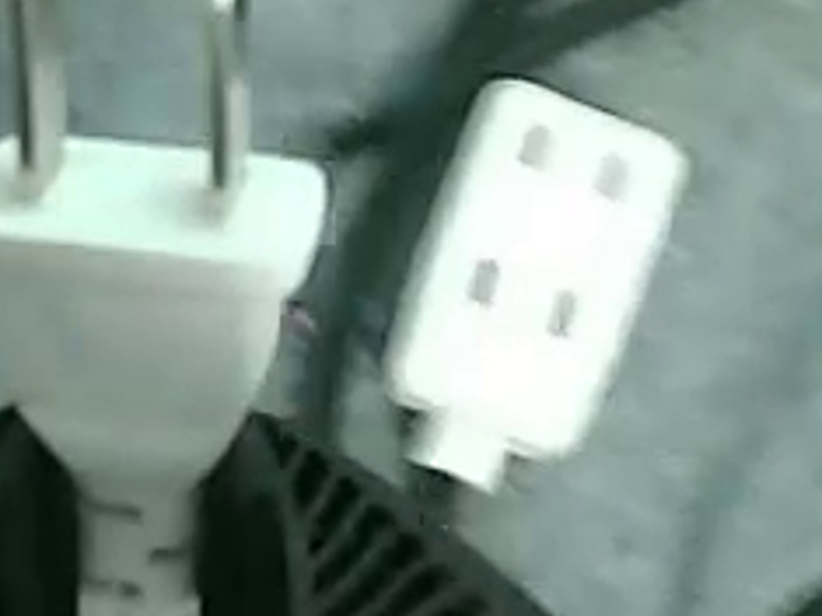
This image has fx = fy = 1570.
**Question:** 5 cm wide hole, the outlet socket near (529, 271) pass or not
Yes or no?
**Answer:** Yes.

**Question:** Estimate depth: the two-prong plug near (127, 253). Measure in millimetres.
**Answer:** Depth: 100 mm.

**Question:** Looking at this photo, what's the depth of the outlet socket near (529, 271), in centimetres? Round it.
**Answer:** Approximately 23 cm.

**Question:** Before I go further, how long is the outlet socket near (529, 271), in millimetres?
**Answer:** It measures roughly 57 mm.

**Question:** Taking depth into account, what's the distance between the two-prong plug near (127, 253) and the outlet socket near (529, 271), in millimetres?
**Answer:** That's roughly 134 mm.

